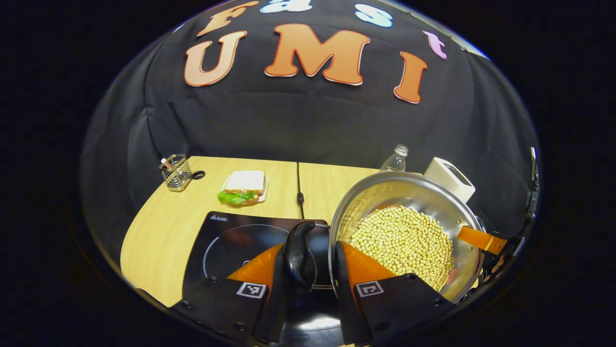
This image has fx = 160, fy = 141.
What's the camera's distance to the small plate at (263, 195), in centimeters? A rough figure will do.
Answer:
40 cm.
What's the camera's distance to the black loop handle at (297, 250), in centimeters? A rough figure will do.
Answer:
11 cm.
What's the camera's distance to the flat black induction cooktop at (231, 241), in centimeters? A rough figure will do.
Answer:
23 cm.
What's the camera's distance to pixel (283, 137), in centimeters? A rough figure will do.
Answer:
57 cm.
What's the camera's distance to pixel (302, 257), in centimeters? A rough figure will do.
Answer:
11 cm.
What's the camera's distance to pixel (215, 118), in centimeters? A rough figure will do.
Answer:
52 cm.
